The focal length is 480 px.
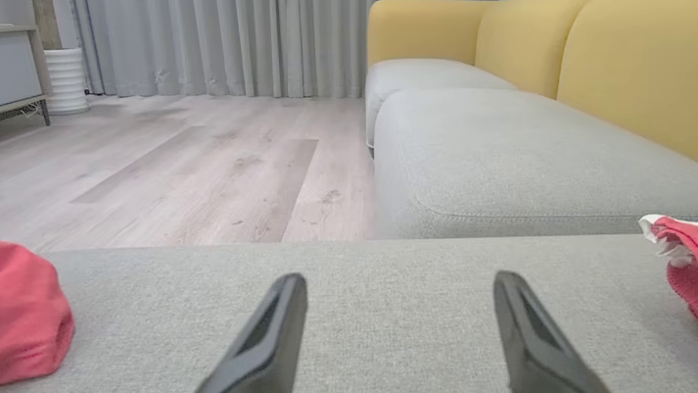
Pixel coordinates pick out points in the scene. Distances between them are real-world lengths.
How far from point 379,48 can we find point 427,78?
1.03 meters

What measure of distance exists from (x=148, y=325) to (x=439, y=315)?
0.19 meters

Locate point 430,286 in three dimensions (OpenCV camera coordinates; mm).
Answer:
(60, 67, 346)

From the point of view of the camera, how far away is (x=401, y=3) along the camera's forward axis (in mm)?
2747

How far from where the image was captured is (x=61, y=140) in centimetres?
240.6

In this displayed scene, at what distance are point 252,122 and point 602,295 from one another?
2.65 m

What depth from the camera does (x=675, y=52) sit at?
0.97 meters

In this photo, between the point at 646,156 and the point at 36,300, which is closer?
the point at 36,300

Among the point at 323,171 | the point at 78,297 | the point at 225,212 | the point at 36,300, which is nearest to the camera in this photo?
the point at 36,300

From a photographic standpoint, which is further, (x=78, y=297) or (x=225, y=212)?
(x=225, y=212)

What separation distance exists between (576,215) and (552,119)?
18.96 inches

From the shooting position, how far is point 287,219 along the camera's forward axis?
1.47 m

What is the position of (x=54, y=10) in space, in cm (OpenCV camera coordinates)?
(-171.2, -107.9, 305.1)

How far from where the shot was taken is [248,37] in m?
3.59

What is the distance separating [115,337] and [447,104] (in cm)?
103.5

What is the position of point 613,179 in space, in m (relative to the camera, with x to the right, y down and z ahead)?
(0.385, -0.026, 0.669)

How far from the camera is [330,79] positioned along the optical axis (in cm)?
366.1

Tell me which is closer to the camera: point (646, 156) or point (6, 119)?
point (646, 156)

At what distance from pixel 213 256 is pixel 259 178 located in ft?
4.77

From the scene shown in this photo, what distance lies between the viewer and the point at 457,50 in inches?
106.86

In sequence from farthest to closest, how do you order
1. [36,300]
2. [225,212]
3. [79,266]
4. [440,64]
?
[440,64] > [225,212] > [79,266] > [36,300]

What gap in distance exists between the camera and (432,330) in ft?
0.95

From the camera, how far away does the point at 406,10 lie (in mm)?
2717
